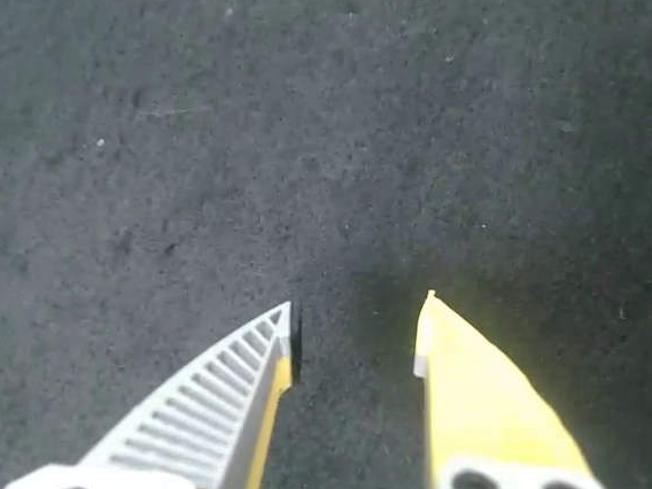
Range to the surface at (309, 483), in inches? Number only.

6.3

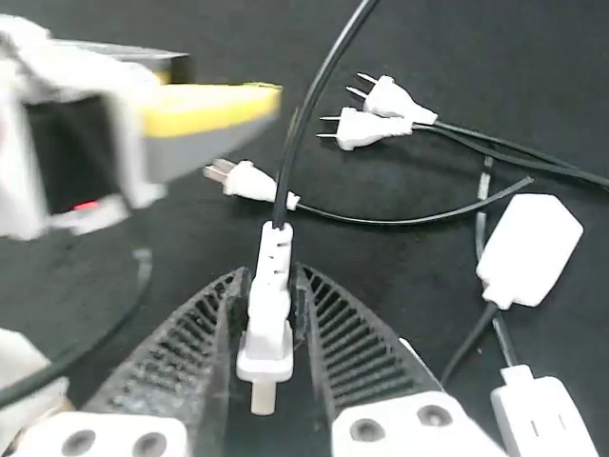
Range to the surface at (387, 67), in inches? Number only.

11.0

